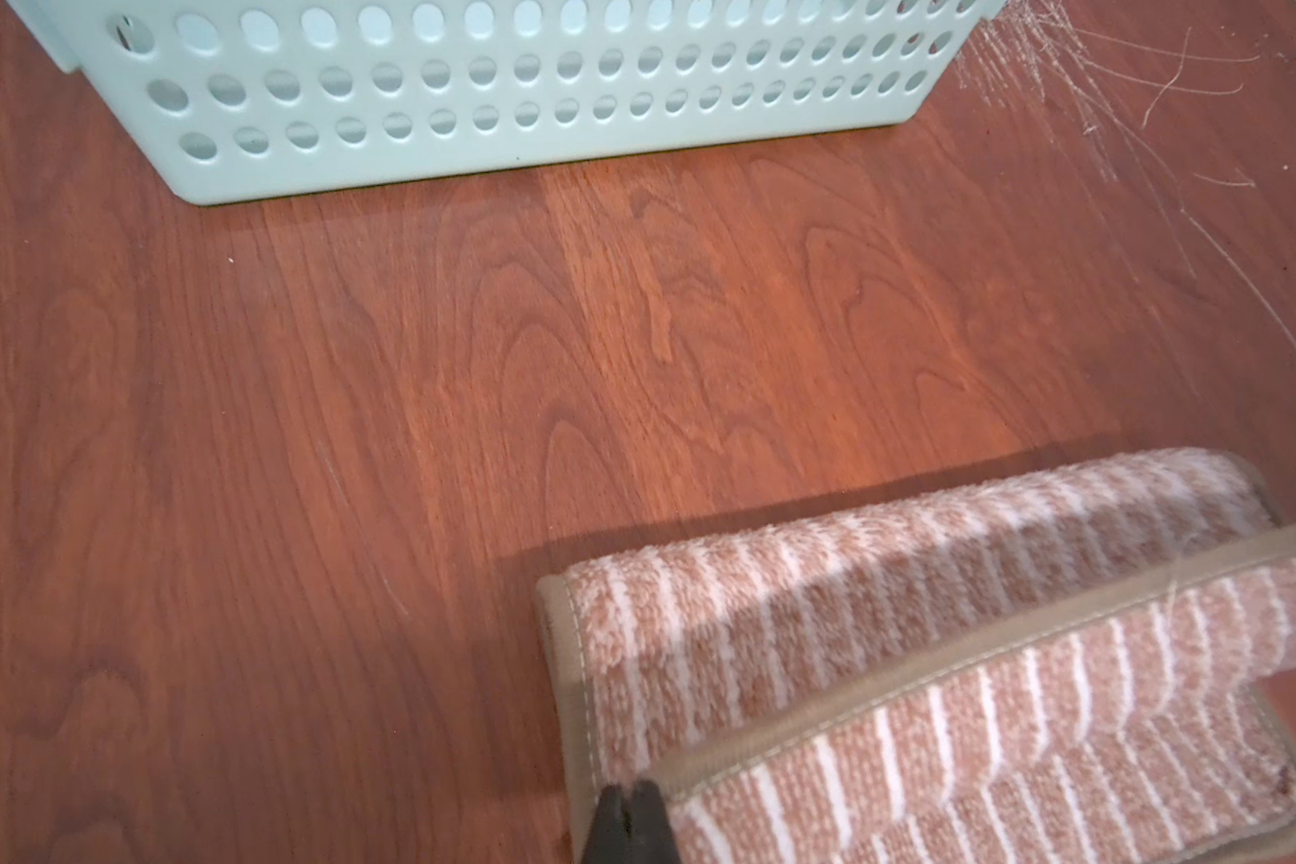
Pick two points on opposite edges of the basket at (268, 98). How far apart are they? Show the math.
Real size ≈ 29.1 cm
Edges: (106, 102), (920, 102)
Apparent size = 920 − 106 = 814 px
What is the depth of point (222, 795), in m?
0.132
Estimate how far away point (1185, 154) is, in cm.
28.4
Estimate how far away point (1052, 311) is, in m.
0.231
